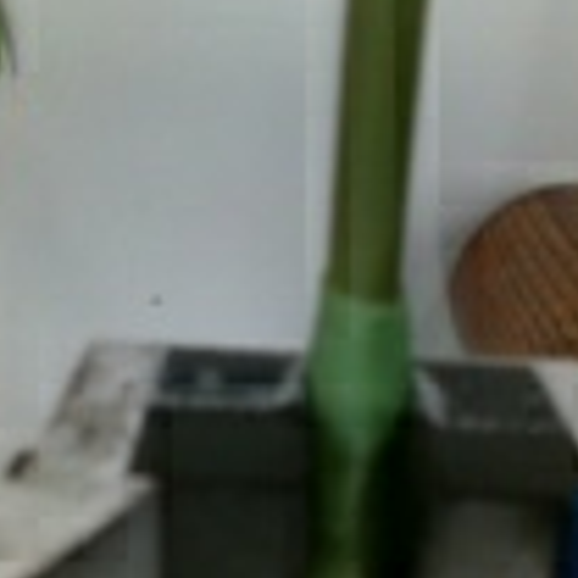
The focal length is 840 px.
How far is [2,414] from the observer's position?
0.367 meters

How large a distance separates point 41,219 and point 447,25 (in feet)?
0.558

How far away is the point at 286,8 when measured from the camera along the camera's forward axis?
301 millimetres

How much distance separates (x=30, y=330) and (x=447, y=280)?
17.2 centimetres

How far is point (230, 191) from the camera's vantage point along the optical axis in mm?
327

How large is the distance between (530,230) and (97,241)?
166 mm

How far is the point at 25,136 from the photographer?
1.055ft

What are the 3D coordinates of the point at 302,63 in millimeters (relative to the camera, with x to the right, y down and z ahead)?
(5, -82, 308)

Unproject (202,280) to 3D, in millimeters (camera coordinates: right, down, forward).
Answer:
(-35, -3, 342)

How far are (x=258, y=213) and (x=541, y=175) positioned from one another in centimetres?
11.0

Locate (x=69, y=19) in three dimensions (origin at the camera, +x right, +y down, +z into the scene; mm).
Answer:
(-78, -96, 305)

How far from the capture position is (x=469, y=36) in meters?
0.303

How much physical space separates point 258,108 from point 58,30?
7.5cm

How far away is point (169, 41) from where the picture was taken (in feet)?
1.006

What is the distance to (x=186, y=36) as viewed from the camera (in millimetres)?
306

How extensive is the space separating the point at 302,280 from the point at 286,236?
0.020 m

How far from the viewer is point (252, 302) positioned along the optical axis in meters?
0.345

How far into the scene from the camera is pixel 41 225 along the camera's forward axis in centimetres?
33.5
